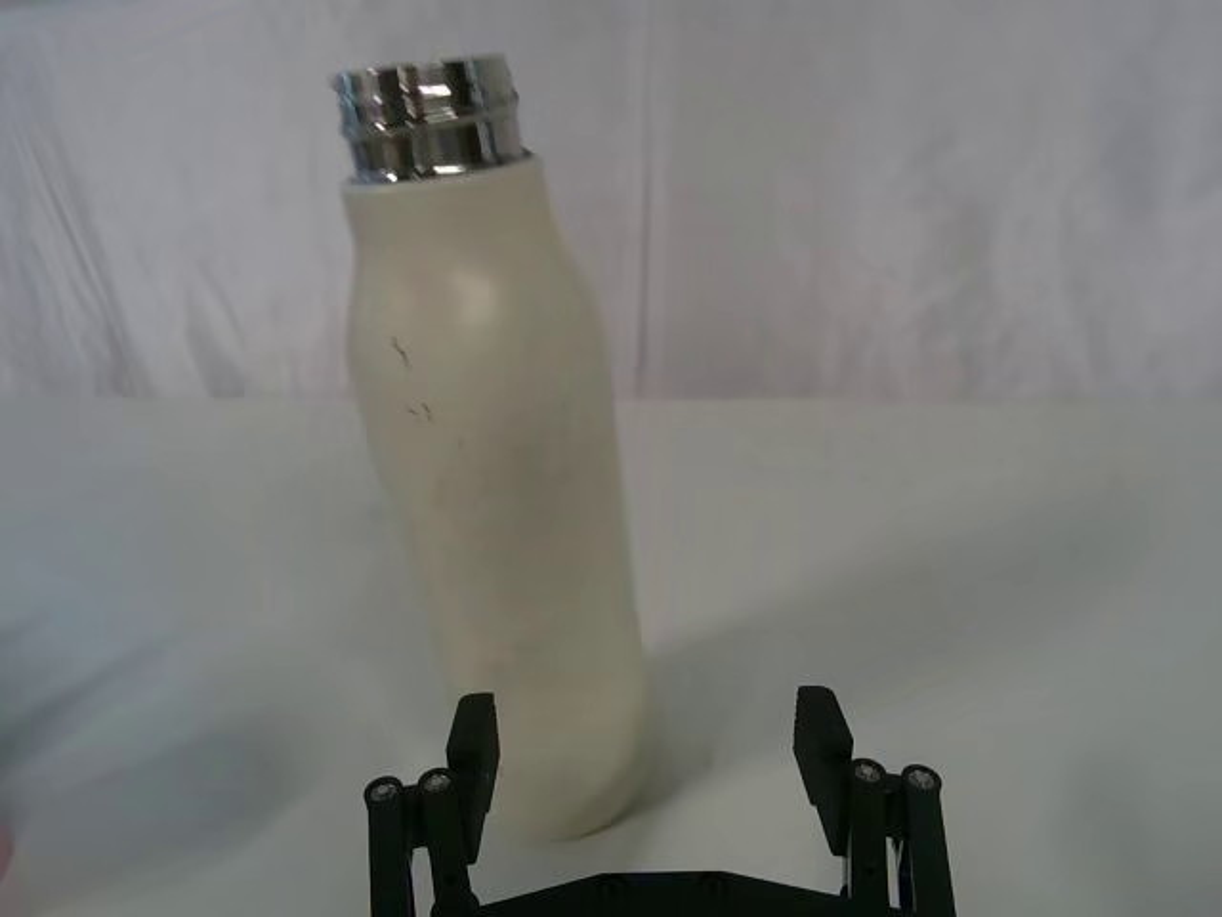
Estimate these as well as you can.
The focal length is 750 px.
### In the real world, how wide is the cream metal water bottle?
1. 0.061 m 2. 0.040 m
1

